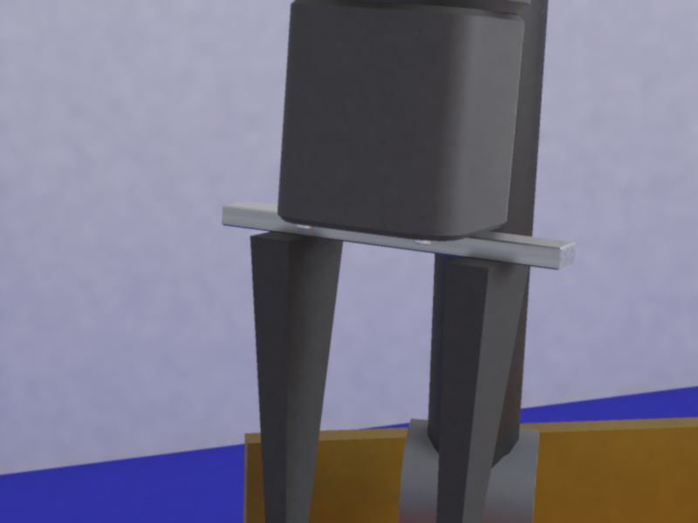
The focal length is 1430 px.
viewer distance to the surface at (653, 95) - 3.71m
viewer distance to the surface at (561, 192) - 3.68m
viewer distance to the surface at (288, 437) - 0.41m
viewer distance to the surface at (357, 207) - 0.37m
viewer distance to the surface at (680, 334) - 3.95m
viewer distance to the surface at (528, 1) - 0.38m
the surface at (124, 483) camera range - 3.26m
